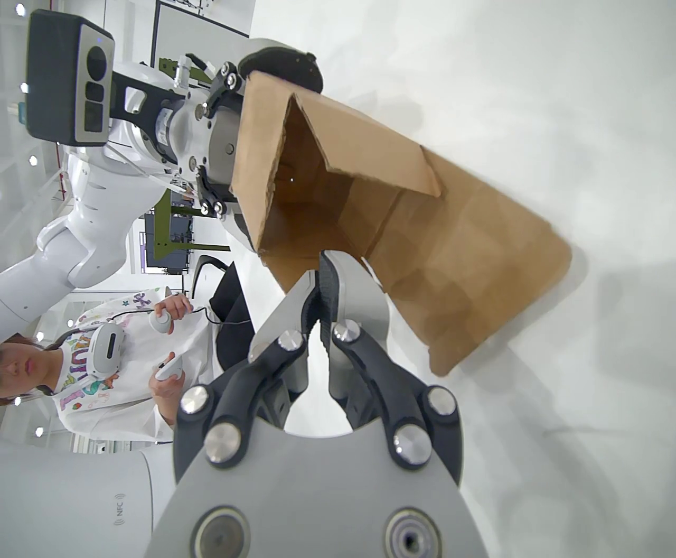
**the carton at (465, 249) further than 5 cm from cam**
yes

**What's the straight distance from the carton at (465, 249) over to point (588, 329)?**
about 6 cm

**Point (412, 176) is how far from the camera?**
about 12 cm

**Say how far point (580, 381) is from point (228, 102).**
about 24 cm

